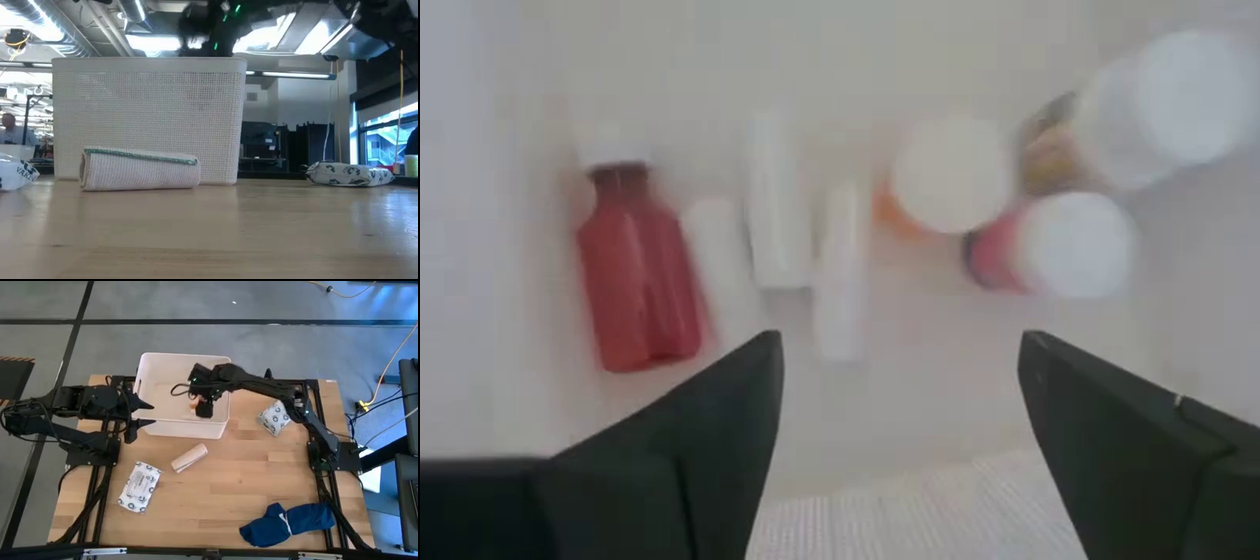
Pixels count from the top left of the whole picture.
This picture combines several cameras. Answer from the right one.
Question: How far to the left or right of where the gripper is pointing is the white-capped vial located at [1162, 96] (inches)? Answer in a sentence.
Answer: I'd say 4.1 inches right.

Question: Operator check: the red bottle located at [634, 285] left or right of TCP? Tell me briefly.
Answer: Going by the photo, left.

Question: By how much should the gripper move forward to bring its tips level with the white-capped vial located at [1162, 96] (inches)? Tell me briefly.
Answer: Close to 4.0 inches.

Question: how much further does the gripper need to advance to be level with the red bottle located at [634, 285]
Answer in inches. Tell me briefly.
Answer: About 4.3 inches.

